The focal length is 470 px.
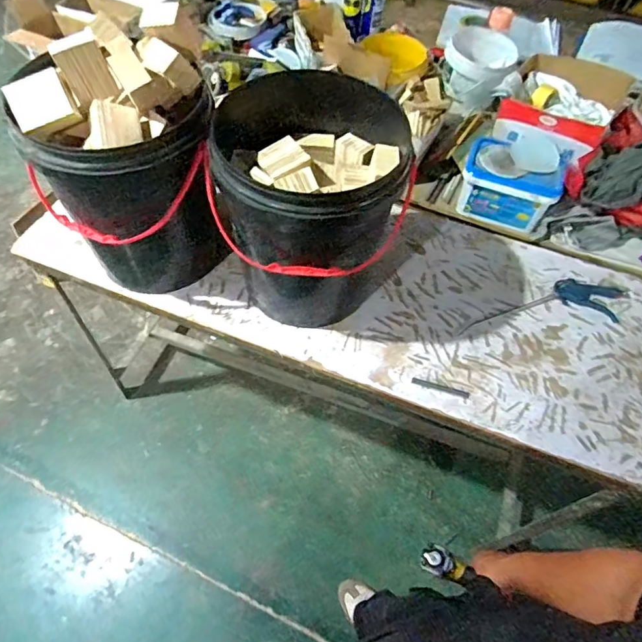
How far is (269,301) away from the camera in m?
0.996

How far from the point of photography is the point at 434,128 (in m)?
1.254

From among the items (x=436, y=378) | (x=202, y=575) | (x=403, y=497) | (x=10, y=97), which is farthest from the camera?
(x=403, y=497)

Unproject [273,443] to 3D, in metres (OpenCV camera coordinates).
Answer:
(-0.183, 0.472, 1.776)

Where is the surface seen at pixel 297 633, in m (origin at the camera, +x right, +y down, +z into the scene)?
(-0.070, 0.945, 1.385)

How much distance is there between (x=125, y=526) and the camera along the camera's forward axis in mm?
1573

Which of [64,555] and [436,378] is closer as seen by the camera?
[436,378]

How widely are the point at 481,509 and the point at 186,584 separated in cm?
99.1

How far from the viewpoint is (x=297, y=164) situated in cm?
84.9

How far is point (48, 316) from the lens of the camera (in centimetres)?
205.2

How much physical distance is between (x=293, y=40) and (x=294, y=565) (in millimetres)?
1775

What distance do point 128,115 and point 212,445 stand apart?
4.314 feet

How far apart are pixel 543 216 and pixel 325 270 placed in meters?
0.653

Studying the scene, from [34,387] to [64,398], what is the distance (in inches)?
5.28

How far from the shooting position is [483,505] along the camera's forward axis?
61.21 inches

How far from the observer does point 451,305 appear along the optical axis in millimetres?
1103

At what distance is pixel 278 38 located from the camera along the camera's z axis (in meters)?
1.674

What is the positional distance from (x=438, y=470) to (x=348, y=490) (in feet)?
1.086

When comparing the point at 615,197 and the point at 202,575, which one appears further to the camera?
the point at 202,575

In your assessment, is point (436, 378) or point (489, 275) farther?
point (489, 275)

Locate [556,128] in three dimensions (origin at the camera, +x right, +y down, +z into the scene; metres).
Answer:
(0.587, -0.478, 1.196)

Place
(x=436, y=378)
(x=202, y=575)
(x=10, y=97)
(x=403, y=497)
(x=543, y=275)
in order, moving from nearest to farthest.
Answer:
1. (x=10, y=97)
2. (x=436, y=378)
3. (x=543, y=275)
4. (x=202, y=575)
5. (x=403, y=497)

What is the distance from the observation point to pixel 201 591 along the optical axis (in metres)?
1.450
